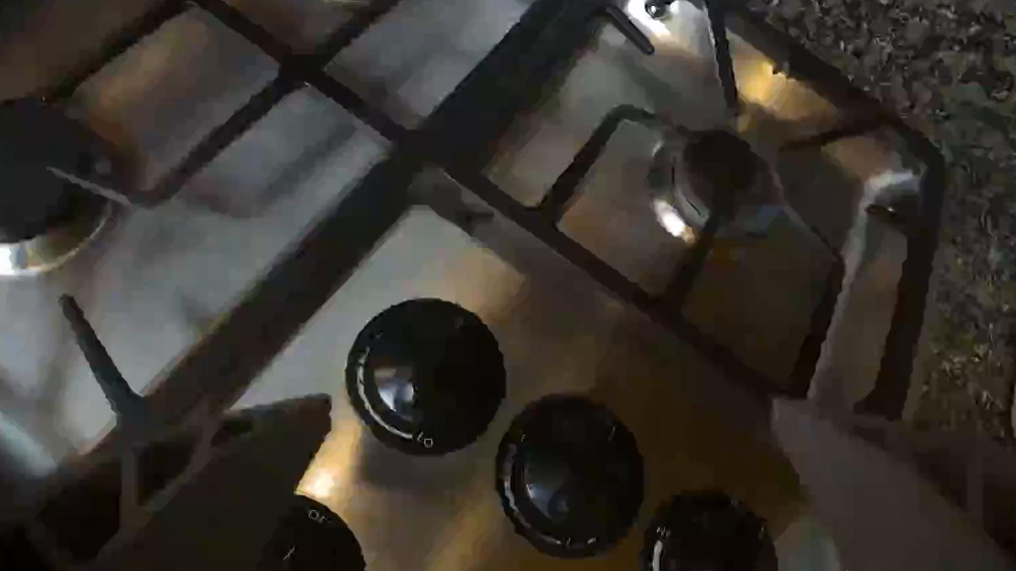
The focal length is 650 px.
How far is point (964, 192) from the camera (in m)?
0.469
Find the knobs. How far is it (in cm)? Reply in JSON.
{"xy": [570, 475], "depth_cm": 26.9}
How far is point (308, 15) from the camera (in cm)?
34.9
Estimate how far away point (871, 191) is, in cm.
42.2
